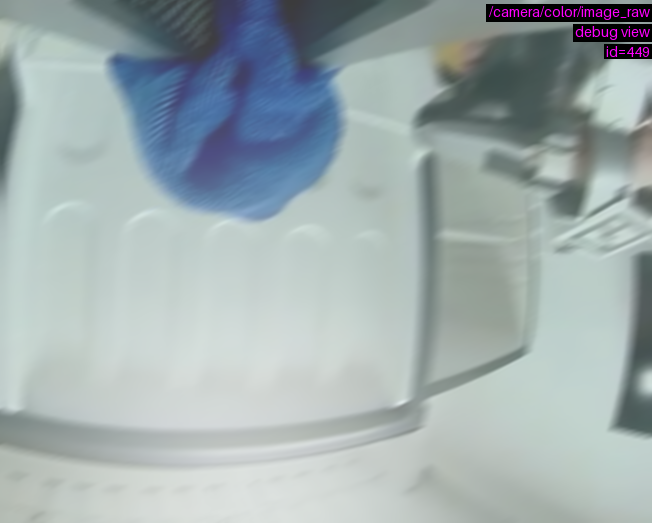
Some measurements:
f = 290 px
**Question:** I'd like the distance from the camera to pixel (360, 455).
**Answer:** The range from the camera to pixel (360, 455) is 2679mm.

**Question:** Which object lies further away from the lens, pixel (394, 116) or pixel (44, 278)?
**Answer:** Looking at pixel (394, 116) and pixel (44, 278), the one further back is pixel (394, 116).

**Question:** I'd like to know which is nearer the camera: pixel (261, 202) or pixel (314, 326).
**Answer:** Of pixel (261, 202) and pixel (314, 326), the camera is closer to pixel (261, 202).

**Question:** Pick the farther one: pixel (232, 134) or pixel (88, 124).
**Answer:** From the camera's viewpoint, the farther of pixel (232, 134) and pixel (88, 124) is pixel (88, 124).

